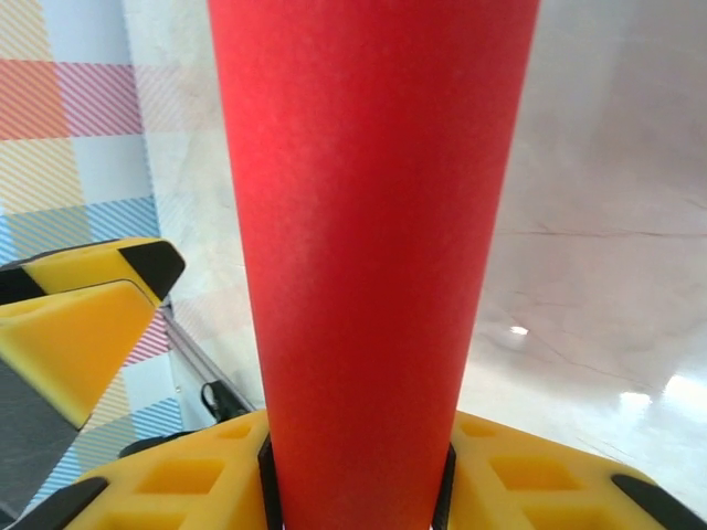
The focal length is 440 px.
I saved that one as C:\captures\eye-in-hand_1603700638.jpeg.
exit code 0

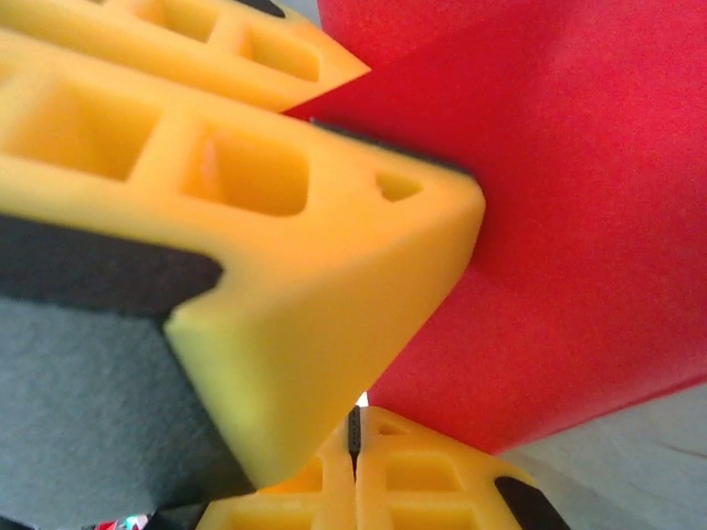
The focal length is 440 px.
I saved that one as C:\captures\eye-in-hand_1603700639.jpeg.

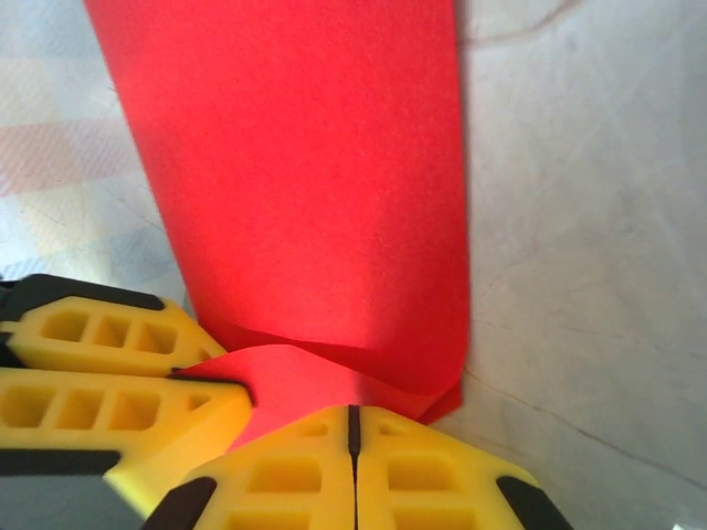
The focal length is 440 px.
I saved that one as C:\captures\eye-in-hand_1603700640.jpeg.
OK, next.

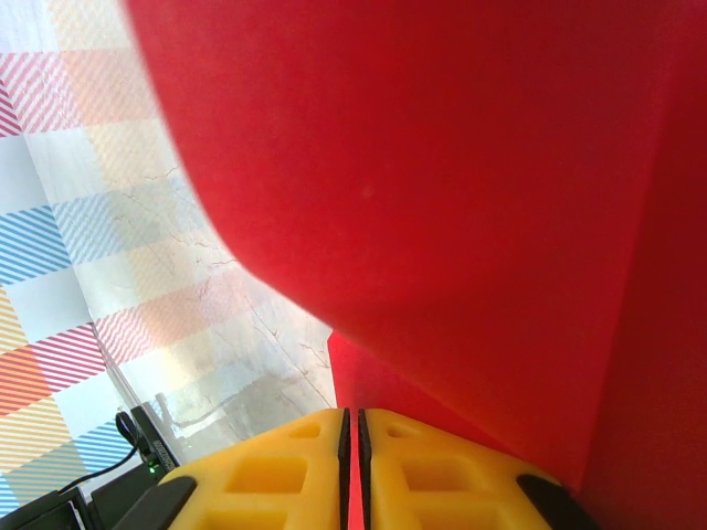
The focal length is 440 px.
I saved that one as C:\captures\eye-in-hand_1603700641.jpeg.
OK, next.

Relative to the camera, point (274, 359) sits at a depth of 131mm.
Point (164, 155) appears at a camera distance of 146mm.
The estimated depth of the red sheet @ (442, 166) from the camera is 58mm.
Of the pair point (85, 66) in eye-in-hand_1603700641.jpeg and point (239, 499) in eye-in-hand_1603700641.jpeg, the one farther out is point (85, 66) in eye-in-hand_1603700641.jpeg.
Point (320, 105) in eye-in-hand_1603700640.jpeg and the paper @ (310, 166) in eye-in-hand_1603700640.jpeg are 12mm apart.
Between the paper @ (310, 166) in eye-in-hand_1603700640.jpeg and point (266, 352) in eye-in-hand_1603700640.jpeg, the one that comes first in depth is the paper @ (310, 166) in eye-in-hand_1603700640.jpeg.
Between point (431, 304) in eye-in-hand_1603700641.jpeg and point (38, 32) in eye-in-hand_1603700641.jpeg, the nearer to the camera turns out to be point (431, 304) in eye-in-hand_1603700641.jpeg.
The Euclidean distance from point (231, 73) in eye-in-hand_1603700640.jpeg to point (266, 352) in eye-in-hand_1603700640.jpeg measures 66mm.
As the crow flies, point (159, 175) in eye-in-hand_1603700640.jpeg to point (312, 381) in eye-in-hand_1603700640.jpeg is 73mm.
